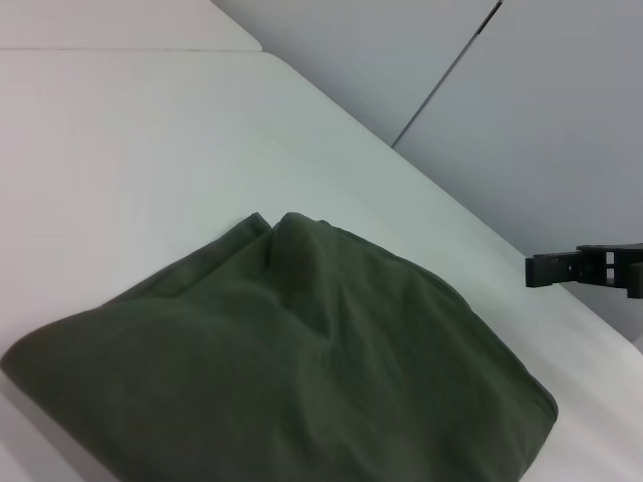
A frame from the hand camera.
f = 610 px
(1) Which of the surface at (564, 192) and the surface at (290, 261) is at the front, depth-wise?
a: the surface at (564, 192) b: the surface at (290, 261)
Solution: b
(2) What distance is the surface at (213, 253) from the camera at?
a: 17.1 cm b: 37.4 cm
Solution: b
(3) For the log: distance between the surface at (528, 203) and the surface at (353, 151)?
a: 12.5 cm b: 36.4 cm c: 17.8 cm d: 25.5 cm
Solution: d
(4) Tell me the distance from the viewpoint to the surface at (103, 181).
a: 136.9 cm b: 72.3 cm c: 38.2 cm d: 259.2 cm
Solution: c
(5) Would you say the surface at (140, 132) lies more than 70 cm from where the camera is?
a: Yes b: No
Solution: b
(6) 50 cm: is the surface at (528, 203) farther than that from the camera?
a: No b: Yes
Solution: b
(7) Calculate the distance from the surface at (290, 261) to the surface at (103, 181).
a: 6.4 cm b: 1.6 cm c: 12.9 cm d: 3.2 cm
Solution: c
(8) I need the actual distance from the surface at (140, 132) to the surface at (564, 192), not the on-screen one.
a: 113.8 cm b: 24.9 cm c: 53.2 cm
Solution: c
